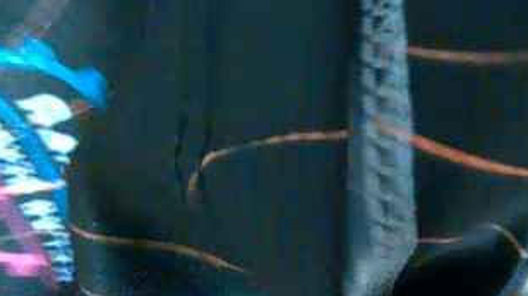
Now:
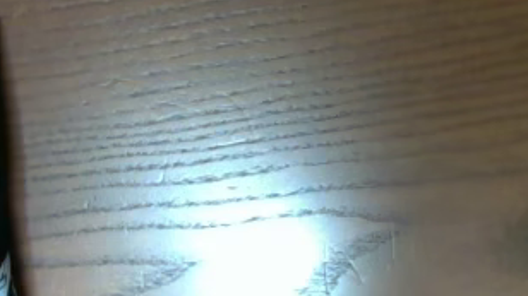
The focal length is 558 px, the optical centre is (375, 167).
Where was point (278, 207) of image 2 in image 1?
out of view
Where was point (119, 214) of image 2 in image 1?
out of view
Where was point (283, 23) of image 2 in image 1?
out of view
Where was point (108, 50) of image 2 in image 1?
out of view
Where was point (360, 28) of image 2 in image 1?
out of view
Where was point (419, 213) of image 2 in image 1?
out of view
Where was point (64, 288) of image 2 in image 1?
out of view
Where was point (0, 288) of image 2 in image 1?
out of view
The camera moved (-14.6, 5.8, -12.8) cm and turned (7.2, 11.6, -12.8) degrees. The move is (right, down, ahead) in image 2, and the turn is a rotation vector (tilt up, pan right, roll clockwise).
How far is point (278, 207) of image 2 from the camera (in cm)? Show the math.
In image 1: out of view, so can't triangulate
Depth: about 22.3 cm
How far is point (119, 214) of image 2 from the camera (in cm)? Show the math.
In image 1: out of view, so can't triangulate
Depth: about 21.6 cm
